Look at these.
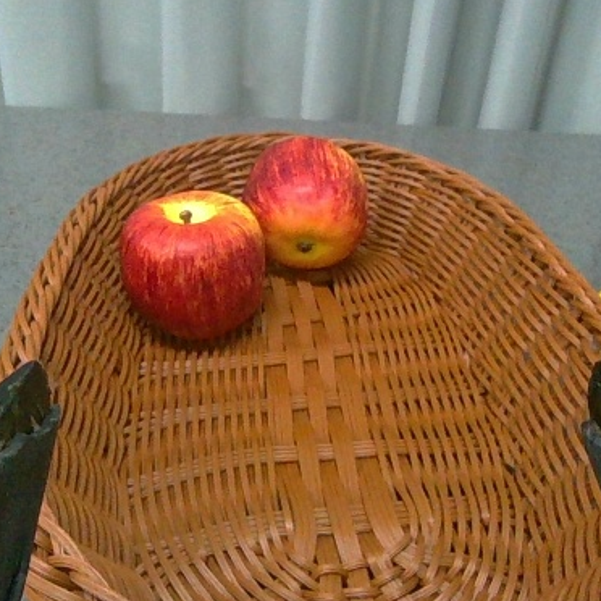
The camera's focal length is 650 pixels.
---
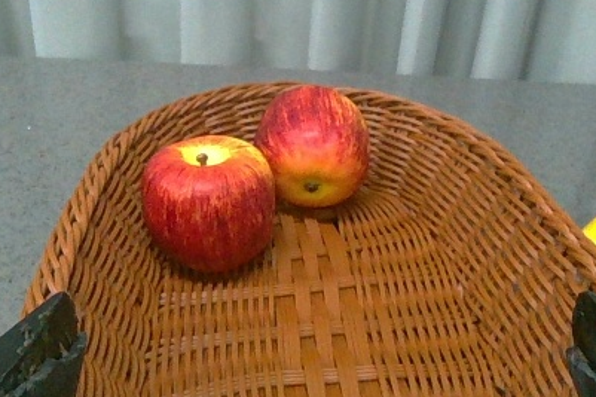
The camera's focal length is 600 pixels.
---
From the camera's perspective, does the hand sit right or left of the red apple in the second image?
Right.
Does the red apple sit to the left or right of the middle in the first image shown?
Left.
